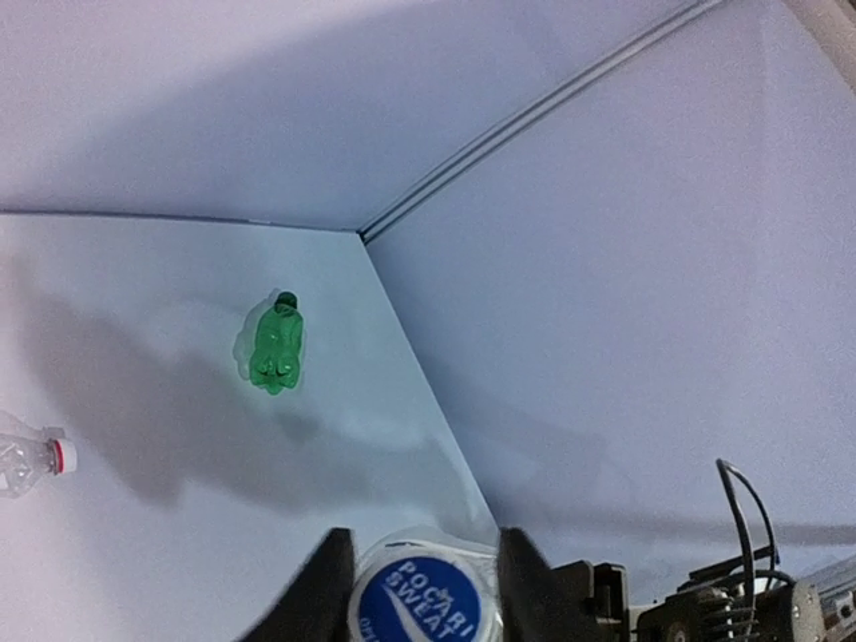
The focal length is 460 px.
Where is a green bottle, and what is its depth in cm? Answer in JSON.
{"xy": [274, 361], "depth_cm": 50.8}
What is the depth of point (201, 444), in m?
0.438
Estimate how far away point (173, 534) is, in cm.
36.3
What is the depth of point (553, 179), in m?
0.745
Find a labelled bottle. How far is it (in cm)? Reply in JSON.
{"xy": [58, 455], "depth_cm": 28.7}
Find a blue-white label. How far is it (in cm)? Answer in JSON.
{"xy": [420, 598], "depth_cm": 7.8}
